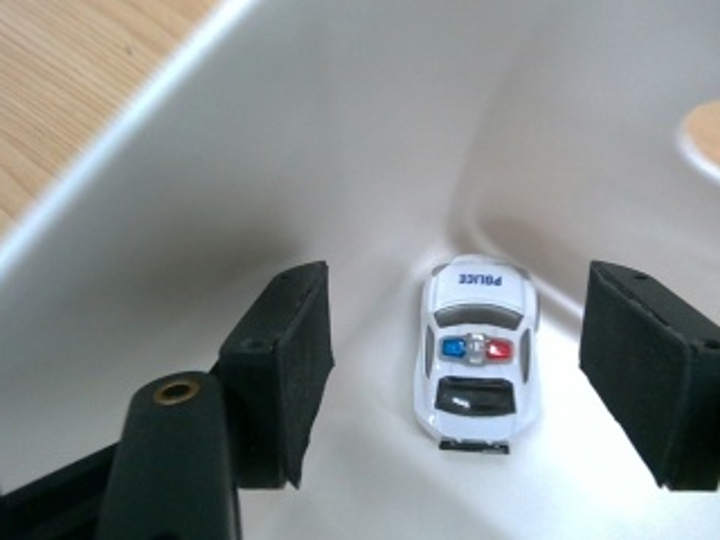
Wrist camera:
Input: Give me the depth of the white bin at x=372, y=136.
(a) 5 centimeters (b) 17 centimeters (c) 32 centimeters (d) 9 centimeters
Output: d
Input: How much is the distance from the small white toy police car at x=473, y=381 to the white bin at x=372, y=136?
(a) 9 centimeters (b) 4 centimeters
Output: a
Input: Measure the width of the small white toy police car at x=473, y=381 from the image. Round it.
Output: 4 centimeters
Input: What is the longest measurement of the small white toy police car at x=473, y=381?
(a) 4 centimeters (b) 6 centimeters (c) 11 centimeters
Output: b
